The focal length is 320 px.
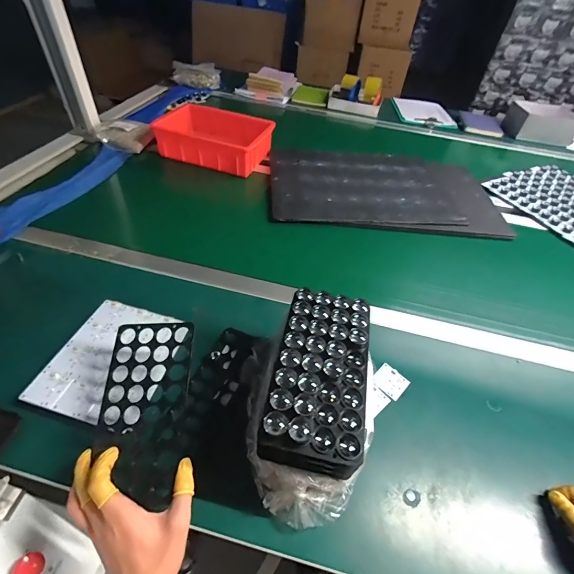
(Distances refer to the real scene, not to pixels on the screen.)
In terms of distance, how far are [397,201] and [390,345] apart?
0.41 meters

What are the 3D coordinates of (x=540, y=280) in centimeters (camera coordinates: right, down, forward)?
(62.2, -1.6, 79.2)

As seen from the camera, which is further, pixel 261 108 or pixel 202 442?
pixel 261 108

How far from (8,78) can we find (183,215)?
178.6 cm

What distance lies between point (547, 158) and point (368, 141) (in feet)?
2.11

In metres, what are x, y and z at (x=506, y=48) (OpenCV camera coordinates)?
(1.305, -1.417, 1.914)

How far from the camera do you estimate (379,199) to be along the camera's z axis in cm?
81.8

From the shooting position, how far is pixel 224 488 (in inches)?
15.32

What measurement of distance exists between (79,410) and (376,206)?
2.364ft

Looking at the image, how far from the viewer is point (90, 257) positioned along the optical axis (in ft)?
2.07

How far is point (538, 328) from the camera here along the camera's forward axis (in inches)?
32.63

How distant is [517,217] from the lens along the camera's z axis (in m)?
0.84

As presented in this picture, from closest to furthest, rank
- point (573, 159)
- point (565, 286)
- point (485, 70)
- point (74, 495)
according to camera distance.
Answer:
point (74, 495) → point (565, 286) → point (573, 159) → point (485, 70)

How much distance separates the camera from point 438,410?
0.57m

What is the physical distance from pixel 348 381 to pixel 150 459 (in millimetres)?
235

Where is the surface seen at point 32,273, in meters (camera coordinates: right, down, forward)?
(-0.485, -0.025, 0.614)

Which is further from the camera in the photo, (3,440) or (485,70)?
(485,70)

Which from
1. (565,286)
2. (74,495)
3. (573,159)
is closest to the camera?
(74,495)

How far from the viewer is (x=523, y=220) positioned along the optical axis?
2.742 ft

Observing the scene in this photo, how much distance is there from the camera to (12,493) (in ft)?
1.22

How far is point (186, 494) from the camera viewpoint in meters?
0.33

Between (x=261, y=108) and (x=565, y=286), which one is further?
(x=261, y=108)

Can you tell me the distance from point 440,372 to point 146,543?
1.553 feet
